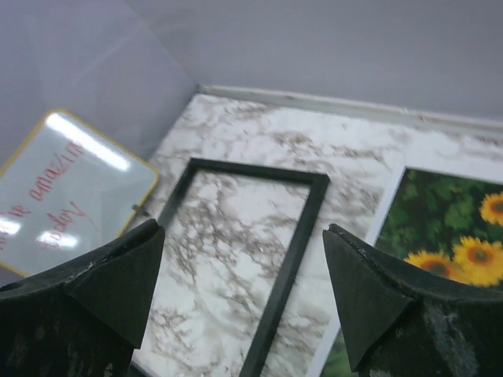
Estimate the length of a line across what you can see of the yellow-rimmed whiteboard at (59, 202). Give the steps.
Physical span ≈ 34.7 cm
Endpoints: (13, 270), (105, 137)
Span in pixels = sqrt((105 - 13)^2 + (270 - 137)^2) = 162 px
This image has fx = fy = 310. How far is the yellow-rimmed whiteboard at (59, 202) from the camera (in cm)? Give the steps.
Depth = focal length * physical span / span in pixels = 310 * 34.7 / 162 = 66.4 cm
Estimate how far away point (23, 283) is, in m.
0.081
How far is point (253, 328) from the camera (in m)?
0.485
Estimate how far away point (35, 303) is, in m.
0.064
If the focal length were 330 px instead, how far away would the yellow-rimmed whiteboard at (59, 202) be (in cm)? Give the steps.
Depth = focal length * physical span / span in pixels = 330 * 34.7 / 162 = 70.7 cm
